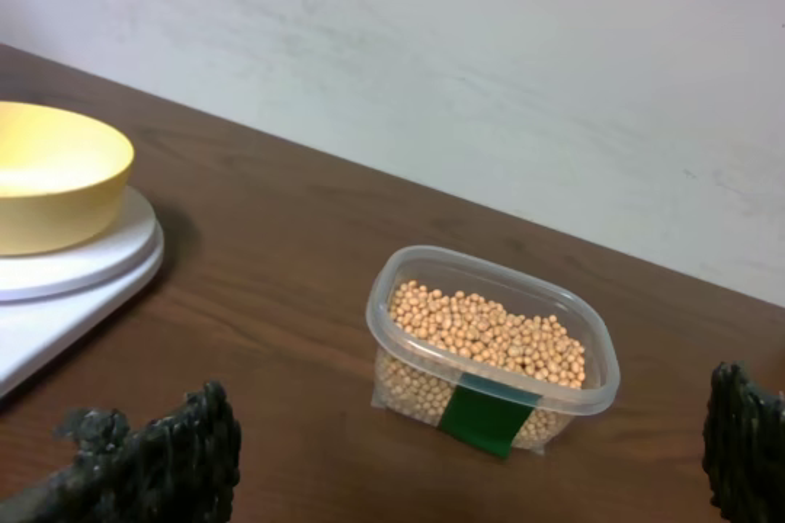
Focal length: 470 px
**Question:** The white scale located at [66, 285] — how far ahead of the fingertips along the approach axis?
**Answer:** 15.9 cm

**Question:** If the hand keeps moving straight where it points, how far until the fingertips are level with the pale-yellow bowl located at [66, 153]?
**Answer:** 24.0 cm

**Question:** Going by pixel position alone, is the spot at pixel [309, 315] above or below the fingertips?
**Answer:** Above

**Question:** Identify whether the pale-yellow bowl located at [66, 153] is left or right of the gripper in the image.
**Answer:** Left

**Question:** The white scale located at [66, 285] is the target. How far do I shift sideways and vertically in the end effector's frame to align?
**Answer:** Left by 22.2 cm, then down by 5.1 cm

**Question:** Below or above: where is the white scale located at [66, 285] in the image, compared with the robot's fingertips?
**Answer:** Above

